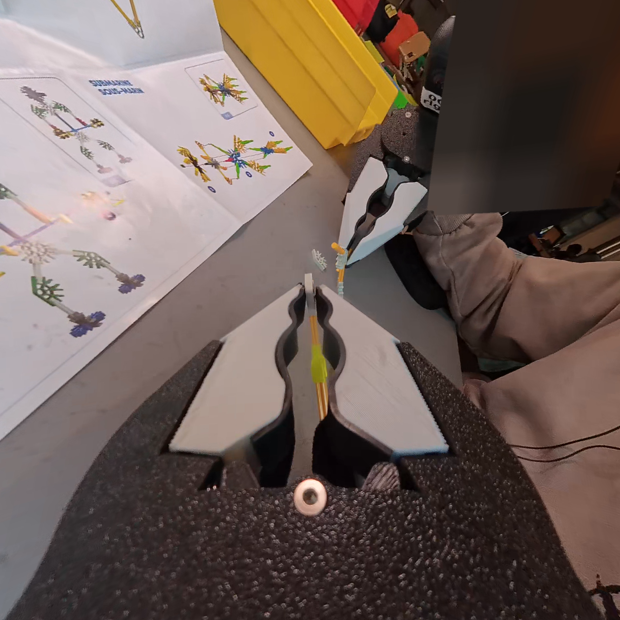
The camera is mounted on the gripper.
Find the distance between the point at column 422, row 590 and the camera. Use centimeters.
The depth of the point at column 422, row 590 is 4.0 centimeters.
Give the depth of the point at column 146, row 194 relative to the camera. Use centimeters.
The estimated depth of the point at column 146, row 194 from the camera is 19.0 centimeters.
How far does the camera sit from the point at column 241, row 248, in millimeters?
The z-distance from the camera to the point at column 241, row 248 is 222 millimeters.
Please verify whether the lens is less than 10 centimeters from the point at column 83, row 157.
no
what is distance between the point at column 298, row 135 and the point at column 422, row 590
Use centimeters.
The 3D distance between the point at column 298, row 135 and the point at column 422, row 590 comes to 45.9 centimeters.
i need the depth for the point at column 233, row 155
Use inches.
From where the picture was taken, the point at column 233, row 155 is about 10.8 inches away.
